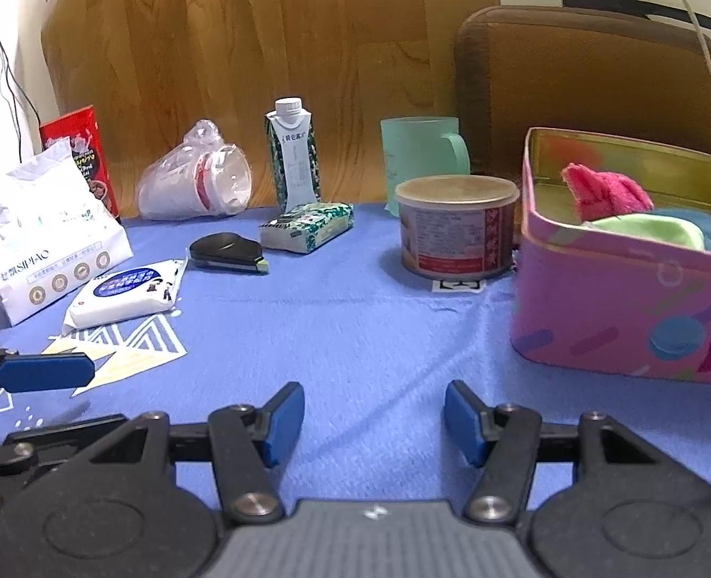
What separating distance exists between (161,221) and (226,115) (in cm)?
17.2

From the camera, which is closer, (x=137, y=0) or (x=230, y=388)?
(x=230, y=388)

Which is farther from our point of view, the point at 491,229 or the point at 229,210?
the point at 229,210

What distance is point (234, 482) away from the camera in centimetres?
6.2

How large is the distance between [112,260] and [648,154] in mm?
578

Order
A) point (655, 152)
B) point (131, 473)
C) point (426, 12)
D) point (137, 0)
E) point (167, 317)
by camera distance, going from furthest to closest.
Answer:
point (137, 0) → point (426, 12) → point (655, 152) → point (167, 317) → point (131, 473)

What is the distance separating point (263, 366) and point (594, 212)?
262 millimetres

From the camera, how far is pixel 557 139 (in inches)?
14.42

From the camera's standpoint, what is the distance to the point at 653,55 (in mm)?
294

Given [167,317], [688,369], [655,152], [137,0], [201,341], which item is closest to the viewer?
[688,369]

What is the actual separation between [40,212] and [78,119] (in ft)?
0.671

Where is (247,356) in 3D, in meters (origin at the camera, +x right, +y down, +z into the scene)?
(-0.059, 0.036, 0.208)

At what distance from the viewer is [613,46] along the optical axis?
0.308 meters

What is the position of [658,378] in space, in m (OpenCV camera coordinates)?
(0.145, 0.043, 0.147)

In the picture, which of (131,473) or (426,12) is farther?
(426,12)

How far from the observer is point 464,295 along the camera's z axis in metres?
0.235

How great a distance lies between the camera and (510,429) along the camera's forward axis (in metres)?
0.080

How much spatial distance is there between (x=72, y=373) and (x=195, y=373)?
69 millimetres

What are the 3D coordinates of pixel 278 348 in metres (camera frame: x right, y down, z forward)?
(-0.042, 0.032, 0.212)

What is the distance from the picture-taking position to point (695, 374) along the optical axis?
136mm

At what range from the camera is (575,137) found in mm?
357

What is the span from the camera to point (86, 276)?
32.7 cm

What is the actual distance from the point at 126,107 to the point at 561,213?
0.636 meters
